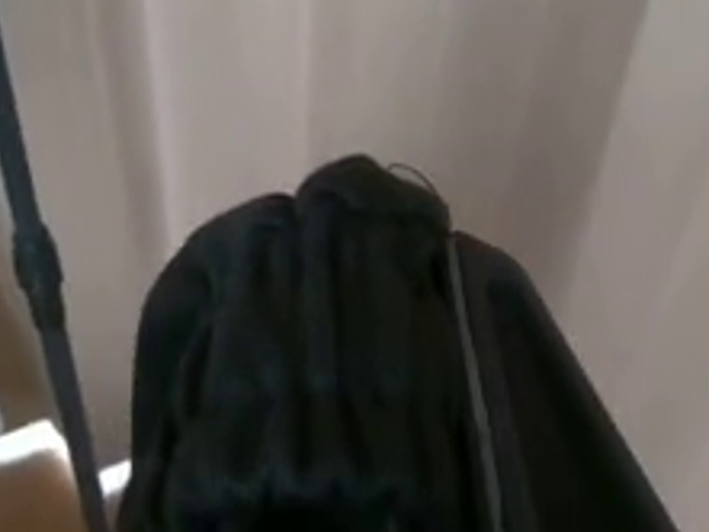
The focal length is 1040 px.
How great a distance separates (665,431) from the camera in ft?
3.701

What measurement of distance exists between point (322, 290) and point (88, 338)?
127.8 cm

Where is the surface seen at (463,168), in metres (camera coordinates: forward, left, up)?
(0.943, -0.098, 0.086)

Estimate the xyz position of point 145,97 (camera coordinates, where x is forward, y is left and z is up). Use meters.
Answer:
(0.977, 0.194, 0.156)

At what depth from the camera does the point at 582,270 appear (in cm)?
98.9

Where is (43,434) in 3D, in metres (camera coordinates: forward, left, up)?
(1.612, 0.485, -0.265)

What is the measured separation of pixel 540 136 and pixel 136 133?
395 millimetres

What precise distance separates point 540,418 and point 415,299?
0.016m

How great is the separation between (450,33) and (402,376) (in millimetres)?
788

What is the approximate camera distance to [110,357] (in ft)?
4.395

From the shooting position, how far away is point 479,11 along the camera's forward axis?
82.4 centimetres

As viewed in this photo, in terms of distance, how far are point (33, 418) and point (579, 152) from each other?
96.4 cm

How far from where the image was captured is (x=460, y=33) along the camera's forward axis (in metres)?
0.845

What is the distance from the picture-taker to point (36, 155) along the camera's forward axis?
107.9 cm

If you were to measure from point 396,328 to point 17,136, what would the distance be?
2.013 ft

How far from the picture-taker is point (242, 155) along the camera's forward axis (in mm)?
1009

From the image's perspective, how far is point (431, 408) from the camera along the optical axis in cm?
8.8

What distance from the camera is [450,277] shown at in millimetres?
101
